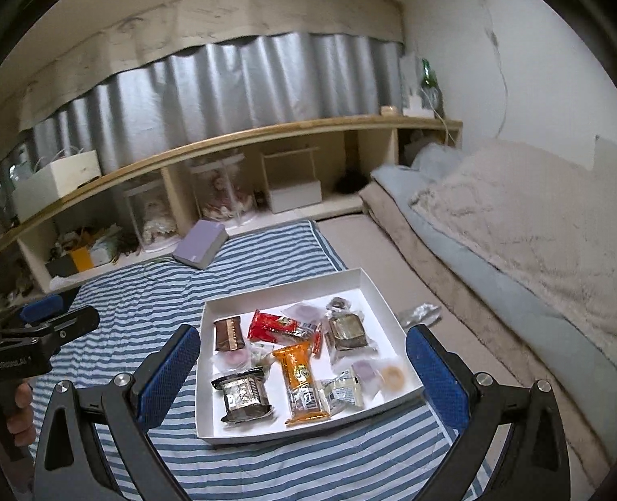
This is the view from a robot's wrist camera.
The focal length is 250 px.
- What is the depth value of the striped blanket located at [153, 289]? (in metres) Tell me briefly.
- 0.529 meters.
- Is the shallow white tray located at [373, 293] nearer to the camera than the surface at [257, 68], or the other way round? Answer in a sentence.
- The shallow white tray located at [373, 293] is nearer the lens.
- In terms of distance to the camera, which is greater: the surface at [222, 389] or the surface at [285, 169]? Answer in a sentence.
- The surface at [285, 169] is farther.
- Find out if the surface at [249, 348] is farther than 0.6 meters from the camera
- No
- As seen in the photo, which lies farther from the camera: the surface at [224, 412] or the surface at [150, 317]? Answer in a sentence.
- It would be the surface at [150, 317].
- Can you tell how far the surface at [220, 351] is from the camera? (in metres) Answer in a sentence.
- The depth is 0.390 meters.
